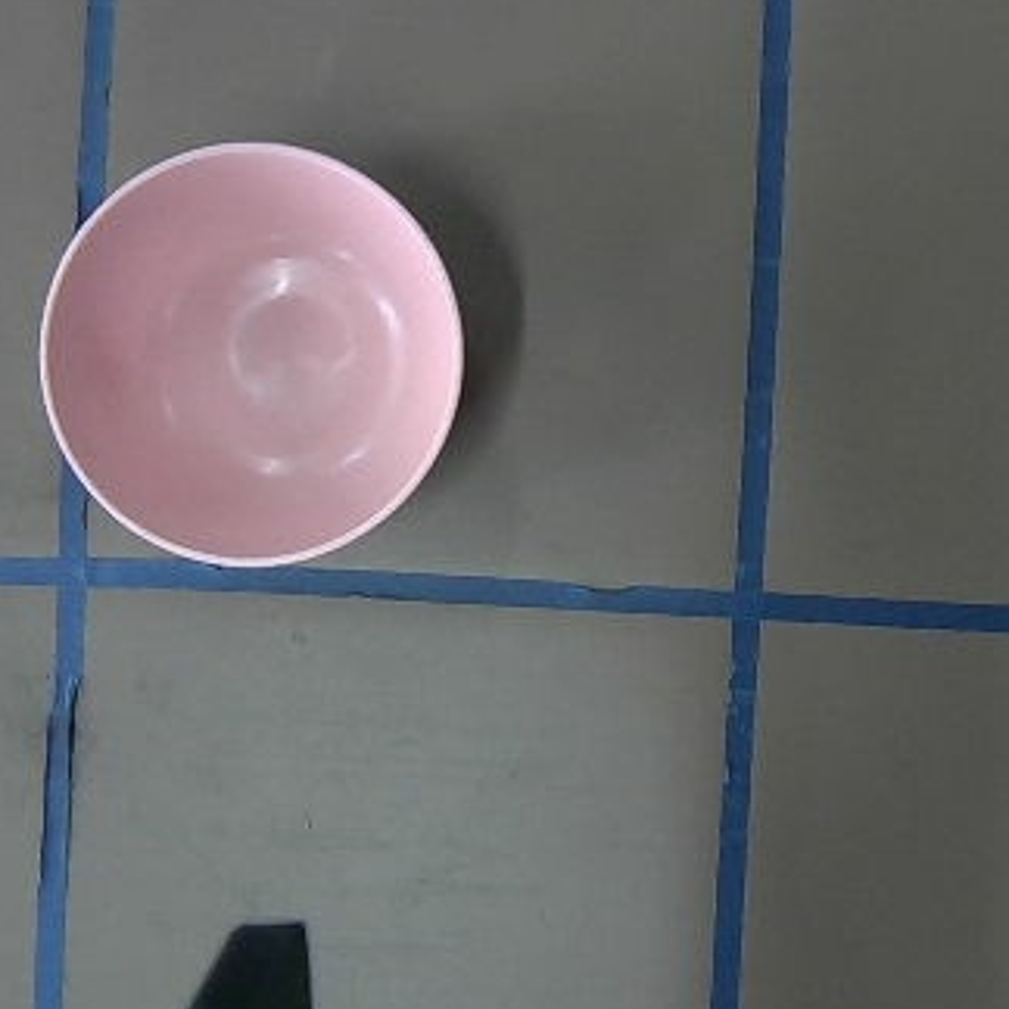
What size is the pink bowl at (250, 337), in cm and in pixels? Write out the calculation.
Physical size ≈ 13.5 cm
Opposite edges: (252, 144), (252, 565)
Apparent size = 565 - 144 = 421 px
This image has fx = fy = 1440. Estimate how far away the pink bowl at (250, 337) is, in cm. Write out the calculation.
Depth = focal length · physical size / apparent size = 1440 · 13.5 / 421 = 46.2 cm
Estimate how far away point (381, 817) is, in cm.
51.4
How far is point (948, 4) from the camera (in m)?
0.510
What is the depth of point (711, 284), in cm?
51.2
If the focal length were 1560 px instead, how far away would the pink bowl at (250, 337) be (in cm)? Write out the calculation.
Depth = focal length · physical size / apparent size = 1560 · 13.5 / 421 = 50.0 cm
